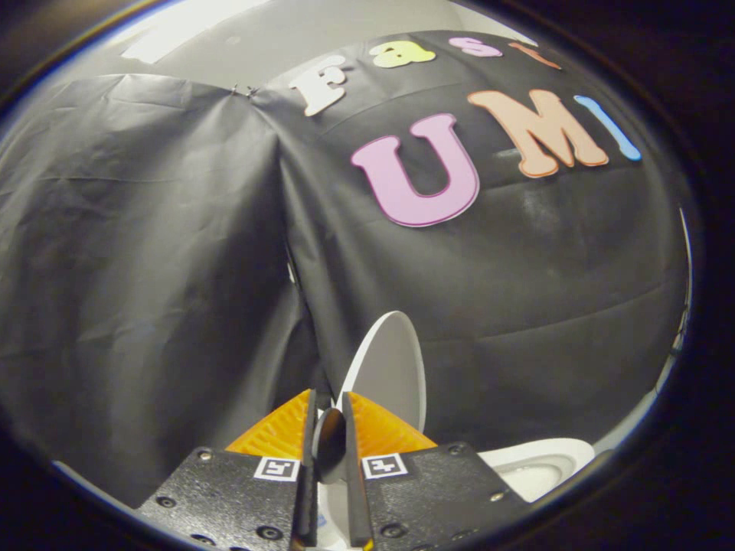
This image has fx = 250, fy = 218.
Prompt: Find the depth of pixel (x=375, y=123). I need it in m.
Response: Maybe 0.594m.

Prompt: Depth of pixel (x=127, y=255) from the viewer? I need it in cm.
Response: Maybe 32.1cm.

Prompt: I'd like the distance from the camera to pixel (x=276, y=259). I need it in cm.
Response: The camera is 59.8cm from pixel (x=276, y=259).

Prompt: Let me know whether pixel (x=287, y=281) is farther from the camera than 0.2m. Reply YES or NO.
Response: YES

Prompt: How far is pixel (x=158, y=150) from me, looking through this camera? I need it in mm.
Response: About 444mm from the camera.

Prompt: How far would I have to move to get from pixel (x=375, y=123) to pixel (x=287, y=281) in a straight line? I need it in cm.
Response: Straight line: 58.2cm.

